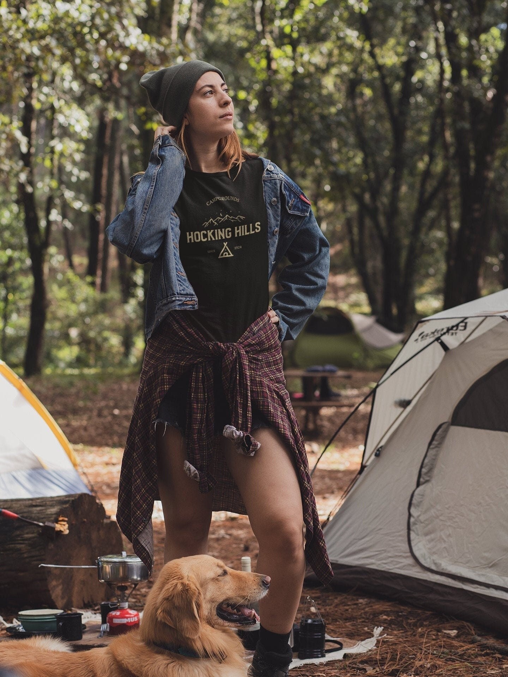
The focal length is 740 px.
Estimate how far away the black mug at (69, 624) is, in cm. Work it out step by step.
Endpoints: (69, 612), (69, 640)
Actual size ≈ 13.7 cm
Size in the image = 640 − 612 = 28 px
Depth = focal length × actual size / size in the image = 740 × 13.7 / 28 = 362.1 cm
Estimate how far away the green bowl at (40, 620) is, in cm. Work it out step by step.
Endpoints: (18, 612), (63, 612)
Actual size ≈ 21.4 cm
Size in the image = 63 − 18 = 45 px
Depth = focal length × actual size / size in the image = 740 × 21.4 / 45 = 351.9 cm
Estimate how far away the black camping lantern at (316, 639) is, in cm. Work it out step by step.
Endpoints: (294, 644), (342, 644)
Actual size ≈ 22.3 cm
Size in the image = 342 − 294 = 48 px
Depth = focal length × actual size / size in the image = 740 × 22.3 / 48 = 343.8 cm
